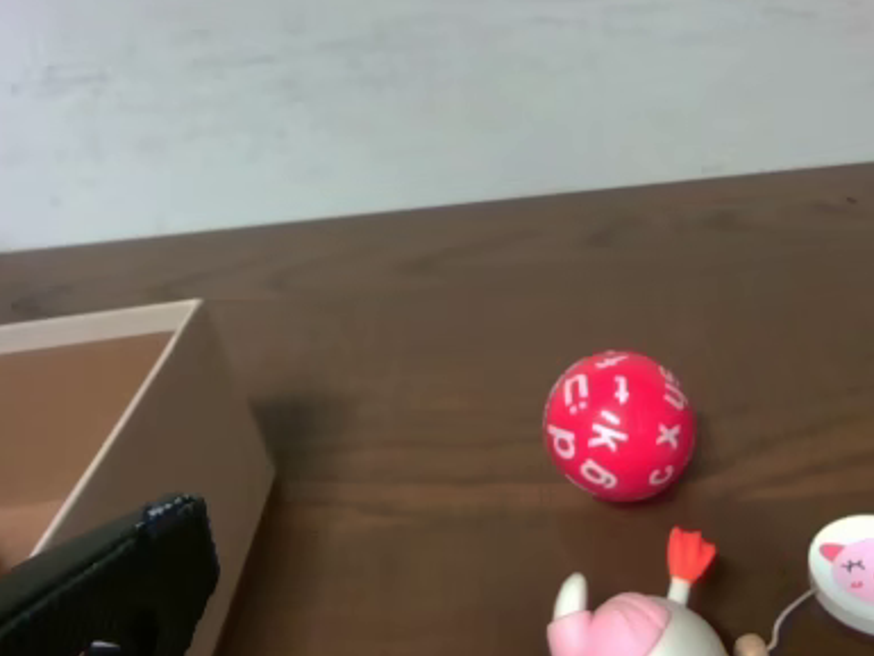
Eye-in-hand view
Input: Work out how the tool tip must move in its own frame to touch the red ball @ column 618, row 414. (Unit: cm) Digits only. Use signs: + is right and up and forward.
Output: (2.5, -9.0, 16.7)
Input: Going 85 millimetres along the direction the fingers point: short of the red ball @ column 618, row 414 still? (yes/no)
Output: yes
